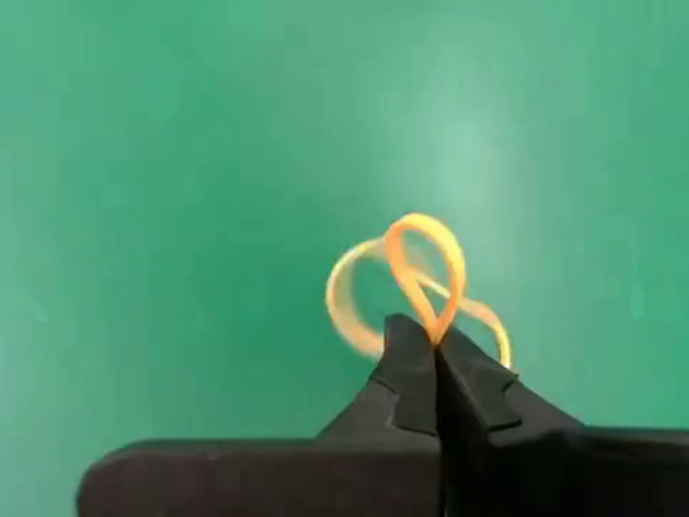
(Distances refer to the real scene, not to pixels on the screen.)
Judging from the image, how far is point (x=3, y=92) from point (x=399, y=290)?
=> 15.8cm
What's the distance from my viewpoint to point (x=646, y=246)?
=> 16.1cm
How far apart are point (x=658, y=79) and point (x=646, y=246) in real space, point to point?
=> 6.3cm
